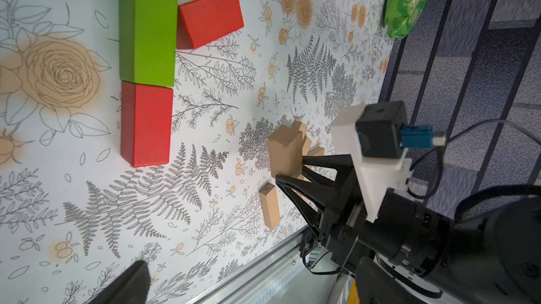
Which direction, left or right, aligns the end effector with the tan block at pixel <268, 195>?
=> right
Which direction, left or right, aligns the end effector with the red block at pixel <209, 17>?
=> left
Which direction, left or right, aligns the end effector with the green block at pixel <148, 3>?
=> left
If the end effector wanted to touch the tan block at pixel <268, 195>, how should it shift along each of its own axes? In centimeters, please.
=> right 2.9; down 11.9; forward 19.9
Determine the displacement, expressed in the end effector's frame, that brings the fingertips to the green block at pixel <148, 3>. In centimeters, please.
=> left 6.6; up 10.5; forward 10.2
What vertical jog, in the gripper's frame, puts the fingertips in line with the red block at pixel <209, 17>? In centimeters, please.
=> up 9.9
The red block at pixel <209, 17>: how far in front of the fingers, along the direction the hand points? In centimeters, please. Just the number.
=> 13.5
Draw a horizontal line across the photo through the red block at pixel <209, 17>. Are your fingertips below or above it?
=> below
